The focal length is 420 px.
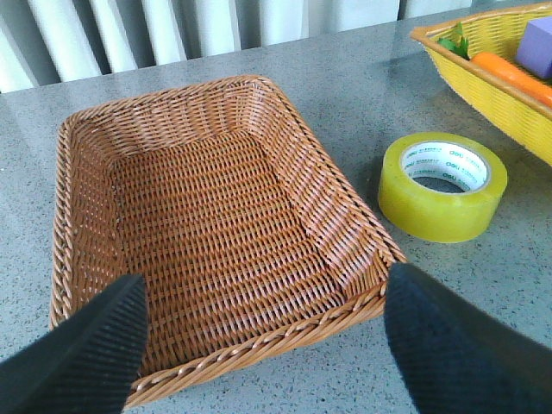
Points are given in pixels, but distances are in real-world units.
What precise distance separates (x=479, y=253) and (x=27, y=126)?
0.56m

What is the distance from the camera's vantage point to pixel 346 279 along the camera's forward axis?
345 mm

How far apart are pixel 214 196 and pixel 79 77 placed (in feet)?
1.25

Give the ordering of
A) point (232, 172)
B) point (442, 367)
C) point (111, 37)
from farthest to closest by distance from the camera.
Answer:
point (111, 37) → point (232, 172) → point (442, 367)

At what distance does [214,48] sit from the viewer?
69.9 cm

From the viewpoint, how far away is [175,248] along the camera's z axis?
0.39m

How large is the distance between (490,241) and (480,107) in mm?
200

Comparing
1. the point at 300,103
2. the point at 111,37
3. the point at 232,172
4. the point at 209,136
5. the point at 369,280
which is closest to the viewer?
the point at 369,280

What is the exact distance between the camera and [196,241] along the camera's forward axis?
396 millimetres

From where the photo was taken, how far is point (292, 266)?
367 mm

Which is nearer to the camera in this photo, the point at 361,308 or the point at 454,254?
the point at 361,308

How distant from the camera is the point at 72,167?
0.41 meters

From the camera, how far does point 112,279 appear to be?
352mm

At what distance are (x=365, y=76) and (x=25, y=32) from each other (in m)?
0.50

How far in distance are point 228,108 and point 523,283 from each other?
0.35 meters

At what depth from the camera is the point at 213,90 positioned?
0.50 meters

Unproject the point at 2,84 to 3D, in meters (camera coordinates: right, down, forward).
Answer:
(-0.407, -0.154, 0.633)

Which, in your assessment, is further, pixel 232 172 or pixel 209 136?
pixel 209 136

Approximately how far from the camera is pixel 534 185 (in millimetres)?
444

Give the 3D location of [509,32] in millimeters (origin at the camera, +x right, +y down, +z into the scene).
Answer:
(340, -226, 622)

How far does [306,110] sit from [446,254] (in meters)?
0.27

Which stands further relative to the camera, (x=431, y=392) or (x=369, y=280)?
(x=369, y=280)

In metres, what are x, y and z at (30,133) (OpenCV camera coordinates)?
(-0.320, -0.071, 0.556)
